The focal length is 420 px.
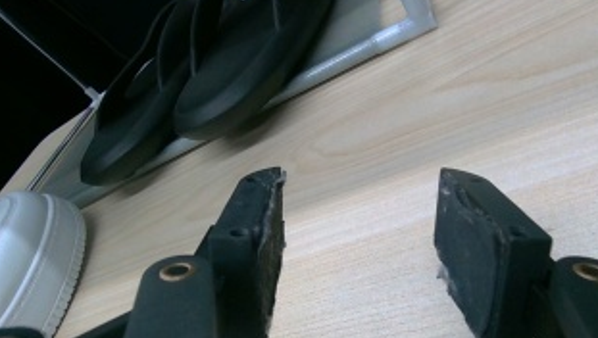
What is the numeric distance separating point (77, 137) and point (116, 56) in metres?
1.291

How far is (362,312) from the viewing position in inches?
5.49

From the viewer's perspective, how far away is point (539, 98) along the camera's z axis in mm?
150

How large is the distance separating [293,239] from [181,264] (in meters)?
0.114

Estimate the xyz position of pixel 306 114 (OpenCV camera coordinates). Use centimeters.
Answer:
(0.5, -3.2, 24.6)

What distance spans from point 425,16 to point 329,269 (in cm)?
14.4

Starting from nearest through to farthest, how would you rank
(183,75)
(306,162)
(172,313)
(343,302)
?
(172,313) < (343,302) < (306,162) < (183,75)

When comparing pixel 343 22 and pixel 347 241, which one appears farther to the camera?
pixel 343 22

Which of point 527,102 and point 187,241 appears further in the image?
point 187,241

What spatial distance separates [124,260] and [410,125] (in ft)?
0.637

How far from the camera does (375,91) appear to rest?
21.7 cm

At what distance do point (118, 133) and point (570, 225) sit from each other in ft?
0.986

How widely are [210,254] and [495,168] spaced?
110 mm

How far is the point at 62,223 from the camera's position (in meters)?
0.302

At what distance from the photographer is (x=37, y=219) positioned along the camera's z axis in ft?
0.962

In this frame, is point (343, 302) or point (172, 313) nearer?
point (172, 313)

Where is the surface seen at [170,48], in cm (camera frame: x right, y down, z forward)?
(-10.3, -9.7, 34.4)

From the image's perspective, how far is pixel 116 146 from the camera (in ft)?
0.989

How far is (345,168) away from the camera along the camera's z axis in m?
0.193

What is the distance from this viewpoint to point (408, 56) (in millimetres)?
220

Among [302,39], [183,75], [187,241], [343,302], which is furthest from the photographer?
[183,75]

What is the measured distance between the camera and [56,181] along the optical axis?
465 millimetres

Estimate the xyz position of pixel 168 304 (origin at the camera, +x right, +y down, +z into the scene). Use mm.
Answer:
(-19, 20, 62)
